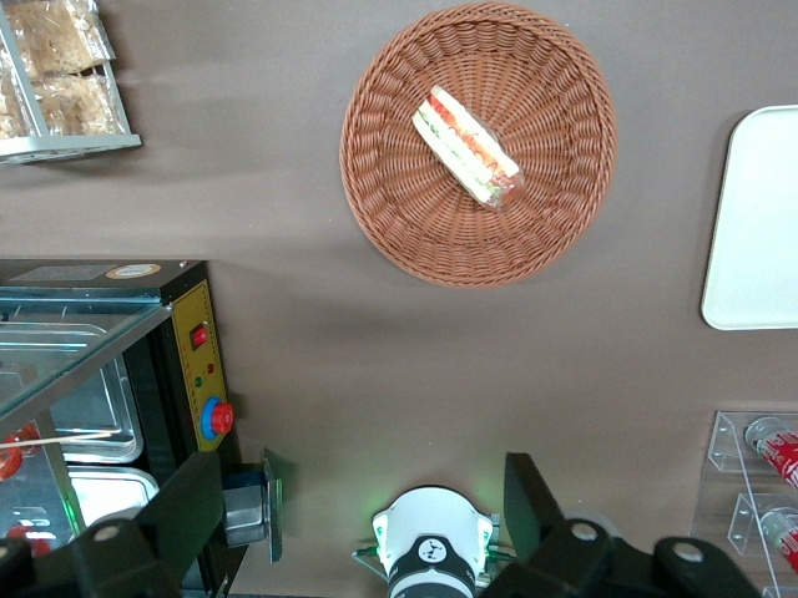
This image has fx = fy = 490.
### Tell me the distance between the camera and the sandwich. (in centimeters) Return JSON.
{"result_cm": 47.8}

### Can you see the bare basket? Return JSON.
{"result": false}

